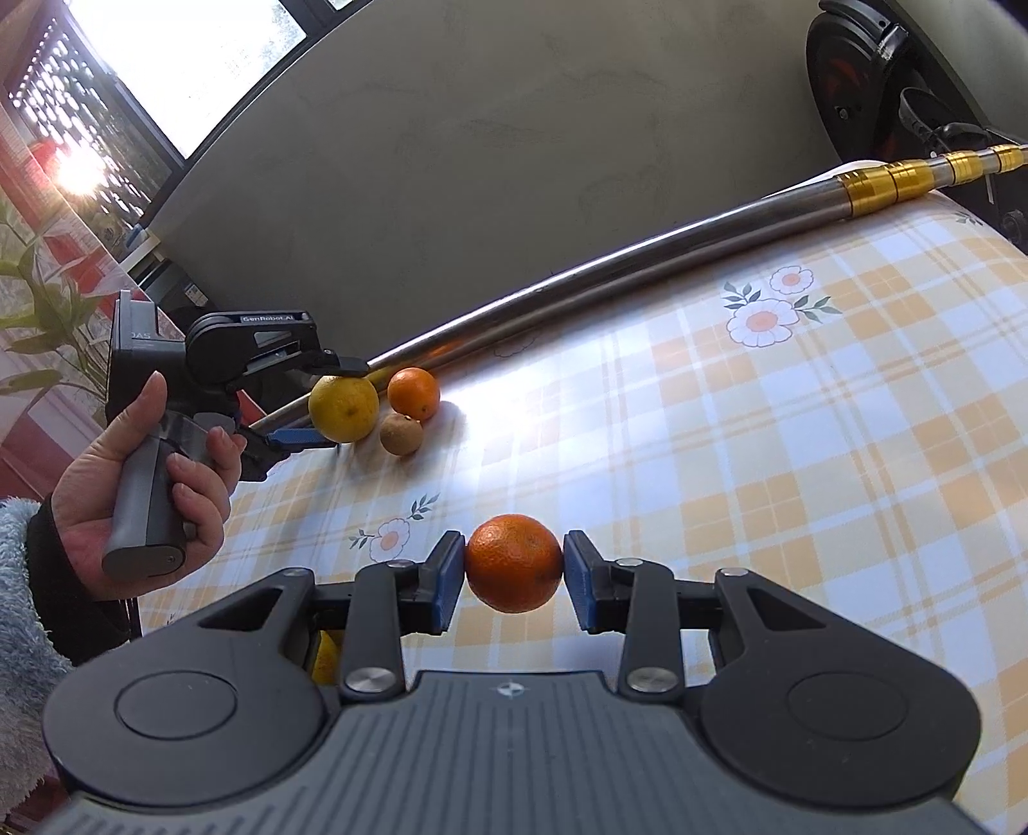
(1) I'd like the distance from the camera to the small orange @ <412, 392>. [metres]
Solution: Approximately 0.311 metres
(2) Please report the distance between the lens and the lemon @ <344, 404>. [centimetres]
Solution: Approximately 33.2 centimetres
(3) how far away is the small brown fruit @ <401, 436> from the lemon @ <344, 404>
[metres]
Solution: Approximately 0.065 metres
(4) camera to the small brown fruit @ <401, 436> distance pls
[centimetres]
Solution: Approximately 29.8 centimetres
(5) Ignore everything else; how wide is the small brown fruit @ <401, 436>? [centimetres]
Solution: Approximately 2.8 centimetres
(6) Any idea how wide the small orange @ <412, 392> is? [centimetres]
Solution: Approximately 3.7 centimetres
